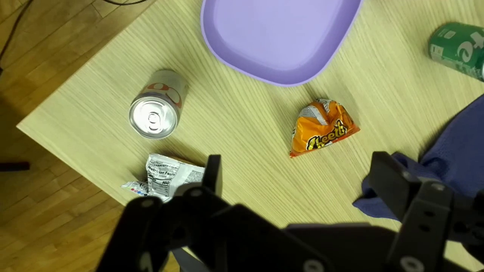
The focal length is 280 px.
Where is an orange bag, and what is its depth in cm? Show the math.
Position in the image: (321, 128)
Opposite edges: (309, 104), (326, 146)
Size in the image = sqrt((326 - 309)^2 + (146 - 104)^2) = 45 px
Real size ≈ 6.5 cm
Distance = focal length * real size / size in the image = 280 * 6.5 / 45 = 40.4 cm
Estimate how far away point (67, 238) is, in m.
1.588
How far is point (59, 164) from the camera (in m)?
1.333
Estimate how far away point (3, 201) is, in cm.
142.4
